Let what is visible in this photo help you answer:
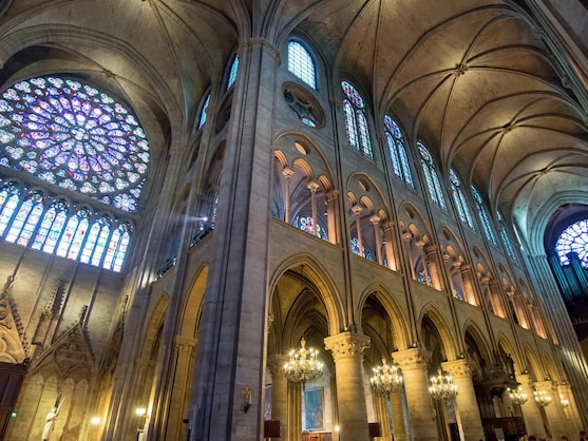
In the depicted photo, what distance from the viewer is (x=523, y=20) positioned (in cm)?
1437

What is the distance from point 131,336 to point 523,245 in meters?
24.9

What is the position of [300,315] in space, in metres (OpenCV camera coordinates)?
(0.26, 3.80, 14.80)

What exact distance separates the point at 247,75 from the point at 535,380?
59.6 feet

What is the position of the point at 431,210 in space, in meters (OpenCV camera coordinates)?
(6.19, -0.45, 16.60)

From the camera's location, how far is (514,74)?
1743 cm

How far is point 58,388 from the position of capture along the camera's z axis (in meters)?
13.8

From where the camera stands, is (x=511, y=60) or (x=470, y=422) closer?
(x=470, y=422)

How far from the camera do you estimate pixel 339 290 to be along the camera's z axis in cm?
1007

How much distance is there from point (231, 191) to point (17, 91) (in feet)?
48.4

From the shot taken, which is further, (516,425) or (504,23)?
(504,23)

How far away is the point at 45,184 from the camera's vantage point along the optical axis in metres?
16.2

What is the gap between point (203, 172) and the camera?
1311 cm

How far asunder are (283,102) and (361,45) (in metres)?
7.41

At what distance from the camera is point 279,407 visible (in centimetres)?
1275

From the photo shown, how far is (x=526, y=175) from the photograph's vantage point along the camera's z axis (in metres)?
24.0

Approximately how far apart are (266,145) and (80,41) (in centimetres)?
1198

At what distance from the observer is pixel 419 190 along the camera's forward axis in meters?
17.0

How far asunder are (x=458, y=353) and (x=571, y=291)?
19501 millimetres

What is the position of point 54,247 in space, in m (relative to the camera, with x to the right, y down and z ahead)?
(-9.91, 1.11, 15.69)

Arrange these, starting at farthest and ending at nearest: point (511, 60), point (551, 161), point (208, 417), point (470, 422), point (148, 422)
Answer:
point (551, 161)
point (511, 60)
point (470, 422)
point (148, 422)
point (208, 417)

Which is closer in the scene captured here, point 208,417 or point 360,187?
point 208,417

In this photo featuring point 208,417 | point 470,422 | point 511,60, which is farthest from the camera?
point 511,60
